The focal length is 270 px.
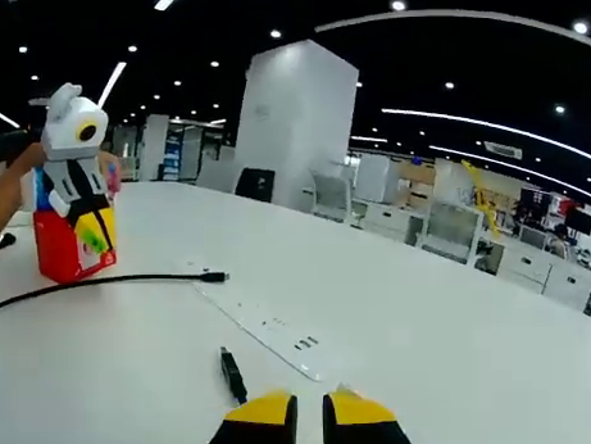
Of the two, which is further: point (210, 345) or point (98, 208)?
point (98, 208)

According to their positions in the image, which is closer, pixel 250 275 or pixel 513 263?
pixel 250 275

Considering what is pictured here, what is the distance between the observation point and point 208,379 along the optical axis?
0.170 m

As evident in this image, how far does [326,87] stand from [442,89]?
2043mm

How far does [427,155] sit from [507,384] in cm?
616.4

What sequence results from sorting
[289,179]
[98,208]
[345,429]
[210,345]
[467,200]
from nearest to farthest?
[345,429]
[210,345]
[98,208]
[289,179]
[467,200]

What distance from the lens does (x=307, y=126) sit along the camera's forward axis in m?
2.908

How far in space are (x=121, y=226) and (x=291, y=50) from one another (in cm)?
304.9

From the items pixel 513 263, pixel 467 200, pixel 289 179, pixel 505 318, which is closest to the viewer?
pixel 505 318

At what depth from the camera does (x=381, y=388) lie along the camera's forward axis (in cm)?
18.2

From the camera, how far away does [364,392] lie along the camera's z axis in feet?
0.578

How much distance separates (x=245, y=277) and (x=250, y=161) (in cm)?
305.4

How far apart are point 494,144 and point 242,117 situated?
198.59 inches

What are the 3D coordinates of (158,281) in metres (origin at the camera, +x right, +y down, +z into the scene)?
(-0.180, 0.072, 0.315)

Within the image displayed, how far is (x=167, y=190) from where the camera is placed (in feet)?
4.318

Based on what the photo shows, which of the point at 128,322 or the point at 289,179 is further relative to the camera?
the point at 289,179

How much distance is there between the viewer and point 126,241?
1.461ft

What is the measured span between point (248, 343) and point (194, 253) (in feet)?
0.832

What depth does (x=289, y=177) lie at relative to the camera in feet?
9.533

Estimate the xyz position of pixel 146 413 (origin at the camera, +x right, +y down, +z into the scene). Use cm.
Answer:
(-10.0, 11.9, 12.2)

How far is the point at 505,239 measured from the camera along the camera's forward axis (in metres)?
1.887

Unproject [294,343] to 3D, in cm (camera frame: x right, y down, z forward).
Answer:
(-0.2, 11.2, 23.3)

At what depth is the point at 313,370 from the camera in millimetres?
198
